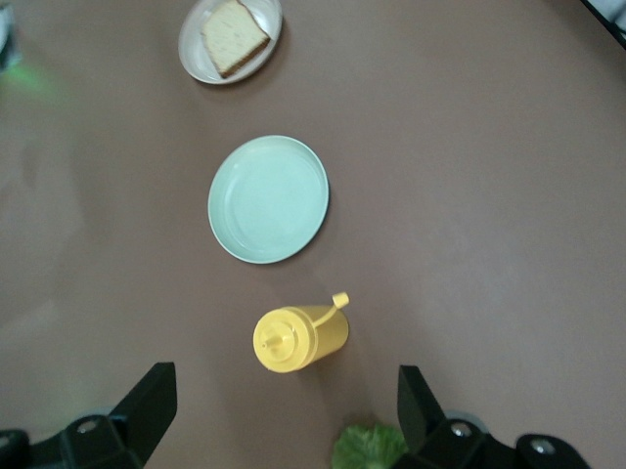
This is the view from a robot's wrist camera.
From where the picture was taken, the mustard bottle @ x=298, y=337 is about 15 inches away.
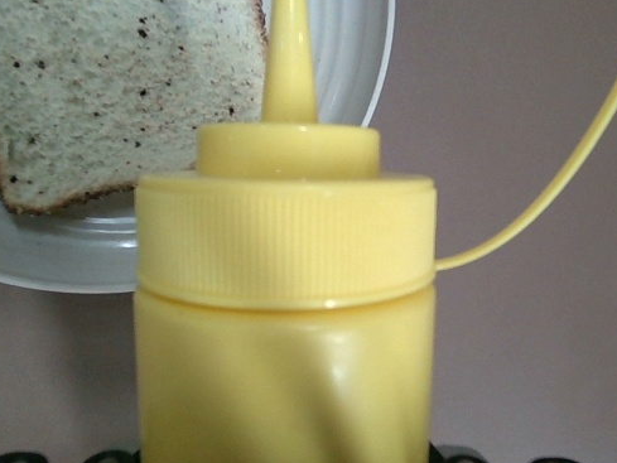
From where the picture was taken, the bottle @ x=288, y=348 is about 3 inches away.
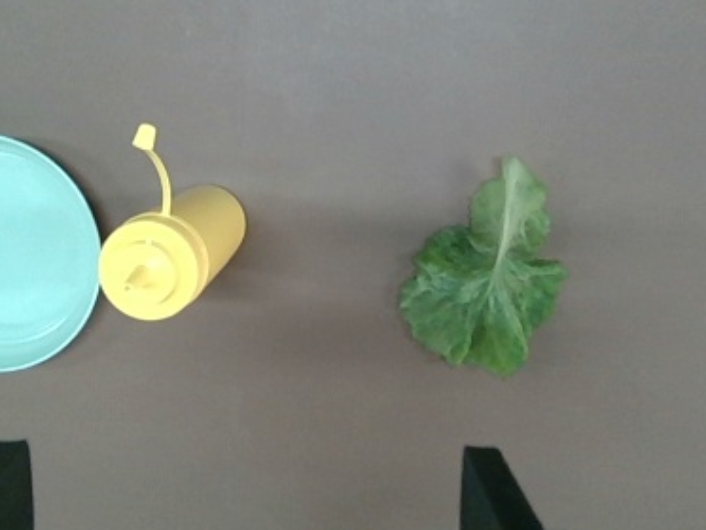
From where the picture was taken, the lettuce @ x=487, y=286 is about 23 inches away.
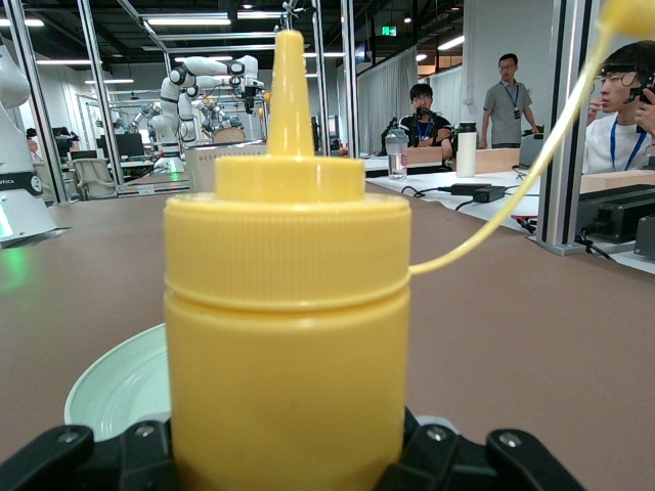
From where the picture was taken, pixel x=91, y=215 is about 47 inches away.
